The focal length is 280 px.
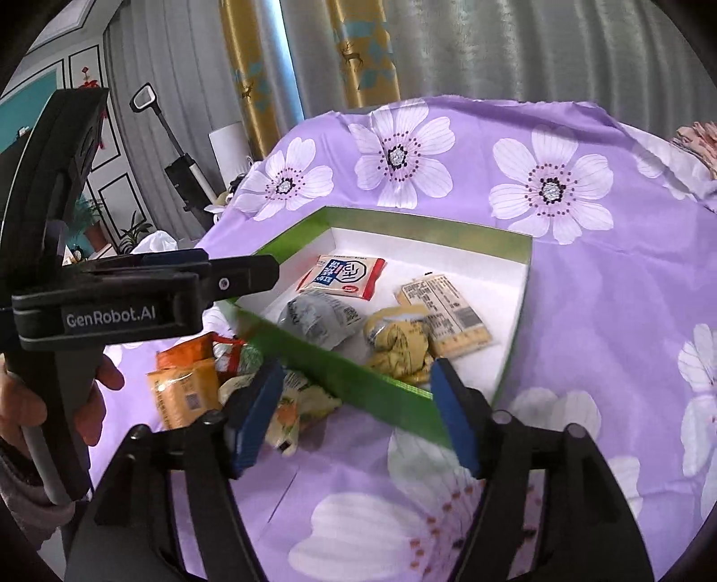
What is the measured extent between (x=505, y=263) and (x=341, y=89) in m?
0.993

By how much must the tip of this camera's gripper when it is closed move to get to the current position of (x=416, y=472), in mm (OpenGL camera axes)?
(39, -88, -30)

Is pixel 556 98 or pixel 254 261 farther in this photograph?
pixel 556 98

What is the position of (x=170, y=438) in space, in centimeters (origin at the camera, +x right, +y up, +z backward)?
(-6.0, -4.6, -6.2)

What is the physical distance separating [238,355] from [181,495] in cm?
15.3

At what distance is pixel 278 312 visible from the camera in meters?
0.317

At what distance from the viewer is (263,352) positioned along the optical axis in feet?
0.866

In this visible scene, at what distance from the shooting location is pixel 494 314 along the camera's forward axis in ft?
0.845

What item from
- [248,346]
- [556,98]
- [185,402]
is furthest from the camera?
[556,98]

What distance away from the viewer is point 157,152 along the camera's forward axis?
134.5cm

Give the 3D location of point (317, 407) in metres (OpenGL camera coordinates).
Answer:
(-0.033, -0.092, -0.205)

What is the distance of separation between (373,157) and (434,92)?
503 mm

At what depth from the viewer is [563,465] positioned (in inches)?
2.00

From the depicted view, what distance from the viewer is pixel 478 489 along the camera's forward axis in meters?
0.137

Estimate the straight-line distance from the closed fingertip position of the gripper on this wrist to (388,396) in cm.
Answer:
4.2

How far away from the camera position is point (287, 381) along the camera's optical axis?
207 mm

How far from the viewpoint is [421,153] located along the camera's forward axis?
1.538 ft

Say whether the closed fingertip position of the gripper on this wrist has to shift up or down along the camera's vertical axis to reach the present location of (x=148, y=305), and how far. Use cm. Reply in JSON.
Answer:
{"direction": "up", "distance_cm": 3.2}

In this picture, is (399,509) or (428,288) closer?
(399,509)

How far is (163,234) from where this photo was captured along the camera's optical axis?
0.693m

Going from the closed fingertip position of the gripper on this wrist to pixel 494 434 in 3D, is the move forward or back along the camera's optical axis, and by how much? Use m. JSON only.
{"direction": "back", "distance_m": 0.061}

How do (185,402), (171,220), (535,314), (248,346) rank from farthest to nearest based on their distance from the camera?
(171,220), (248,346), (535,314), (185,402)

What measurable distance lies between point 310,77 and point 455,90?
0.544 metres

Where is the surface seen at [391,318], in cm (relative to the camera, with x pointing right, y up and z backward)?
(2.5, -2.0, -21.5)

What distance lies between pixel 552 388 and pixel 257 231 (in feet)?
1.749

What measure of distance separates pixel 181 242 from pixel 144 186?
632 millimetres

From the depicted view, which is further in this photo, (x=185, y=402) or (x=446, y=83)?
(x=446, y=83)
